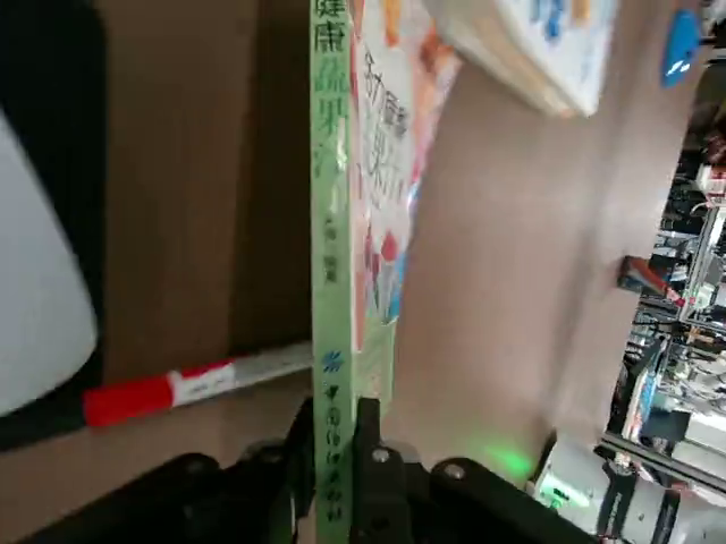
The estimated depth of point (266, 338) from the camera is 242 millimetres.
The distance separating point (266, 338) and point (360, 265) is roughly 130 millimetres.
Relative to point (494, 475), point (92, 257) is further back by 67 millimetres.
Between point (334, 40) and point (449, 18), the lens is nearest to point (334, 40).
From the lens, point (360, 265) is about 129 millimetres away.
The camera's distance to point (629, 316) comes out to 1231 millimetres.
Point (92, 257) and point (494, 475) sit about 158 millimetres from each other.
